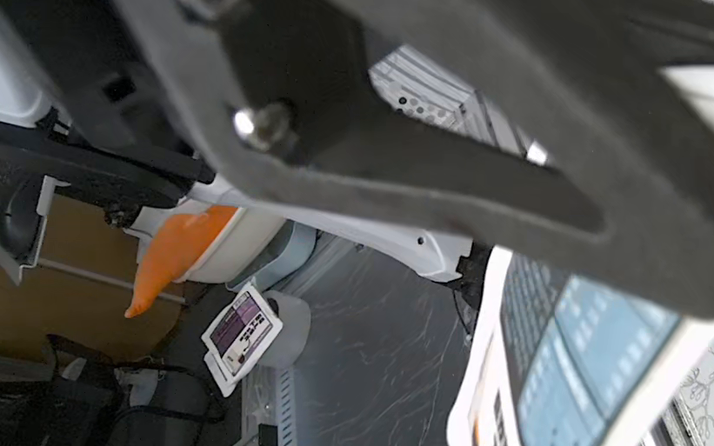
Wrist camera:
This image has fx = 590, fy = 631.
The surface at 210,339 nearer to the lens than the surface at 330,427? no
Relative to the camera, is the surface at 391,336 nearer than the surface at 165,249? yes
Find the depth of the surface at 276,317. ~86.2 centimeters
which is deeper the surface at 325,346 or the surface at 251,268 the surface at 251,268
I need the actual distance from the surface at 165,249 to the surface at 210,339, not the on-screen one. ~13.9 centimeters
